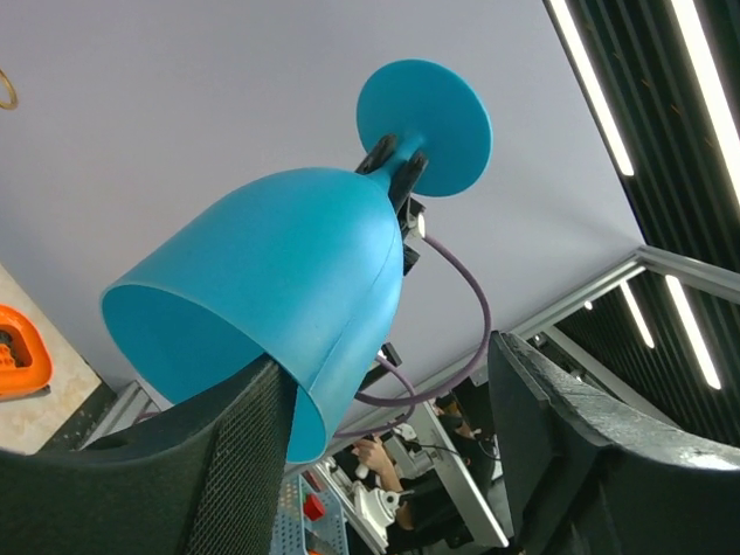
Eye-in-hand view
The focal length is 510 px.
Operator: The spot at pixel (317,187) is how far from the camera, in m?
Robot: Roughly 0.174 m.
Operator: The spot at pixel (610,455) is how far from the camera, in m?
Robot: Roughly 0.062 m.
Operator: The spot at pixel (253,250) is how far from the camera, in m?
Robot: Roughly 0.146 m.
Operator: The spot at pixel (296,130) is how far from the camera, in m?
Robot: Roughly 0.825 m.
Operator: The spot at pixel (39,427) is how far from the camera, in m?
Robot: Roughly 0.674 m.
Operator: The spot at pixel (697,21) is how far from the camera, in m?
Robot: Roughly 1.821 m.
